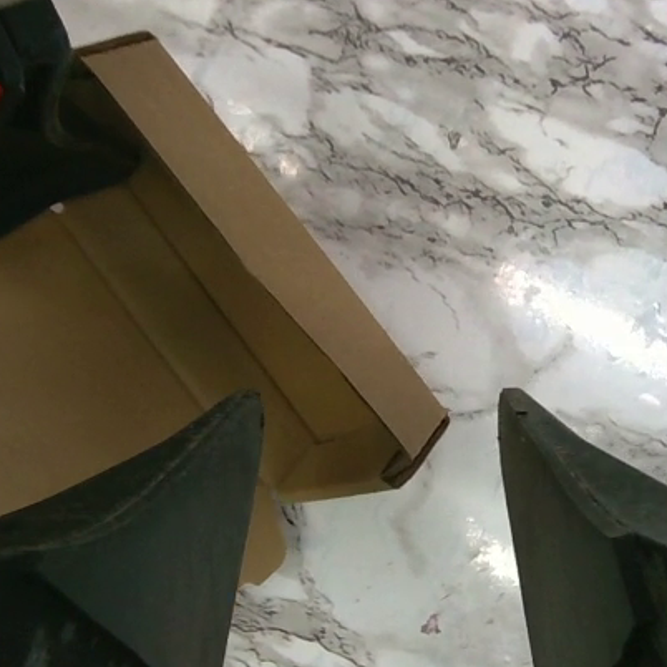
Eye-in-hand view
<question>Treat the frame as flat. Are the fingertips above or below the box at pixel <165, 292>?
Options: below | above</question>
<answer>below</answer>
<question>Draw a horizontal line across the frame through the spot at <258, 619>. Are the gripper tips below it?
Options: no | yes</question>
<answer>no</answer>
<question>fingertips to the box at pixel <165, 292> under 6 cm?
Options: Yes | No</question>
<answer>No</answer>
